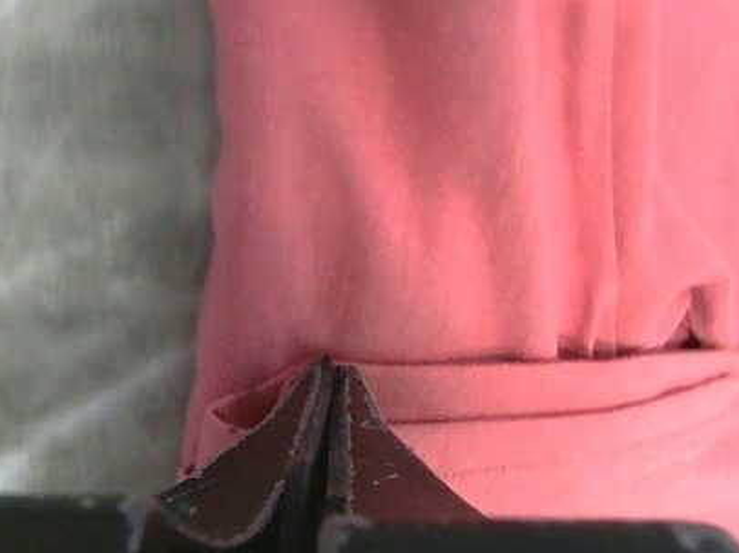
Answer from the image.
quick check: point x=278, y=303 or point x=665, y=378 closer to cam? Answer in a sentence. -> The closer one is point x=278, y=303.
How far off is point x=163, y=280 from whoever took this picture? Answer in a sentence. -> It's about 12.9 cm away.
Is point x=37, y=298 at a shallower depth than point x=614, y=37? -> yes
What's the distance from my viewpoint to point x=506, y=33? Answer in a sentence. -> It's 14.3 cm away.
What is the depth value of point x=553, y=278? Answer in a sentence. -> It's about 17.4 cm away.
